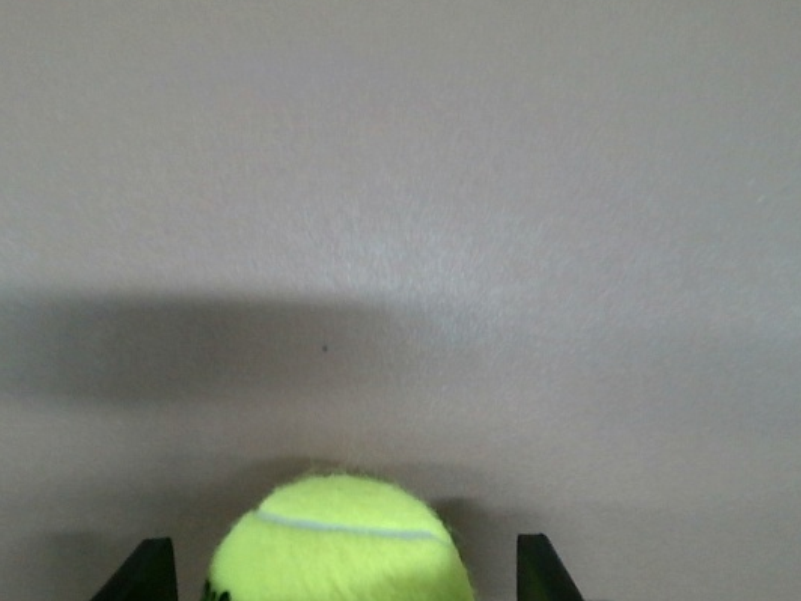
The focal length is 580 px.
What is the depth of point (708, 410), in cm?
17.6
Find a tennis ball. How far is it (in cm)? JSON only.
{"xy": [338, 595], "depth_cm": 11.4}
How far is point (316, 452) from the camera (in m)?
0.166
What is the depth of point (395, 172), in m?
0.165
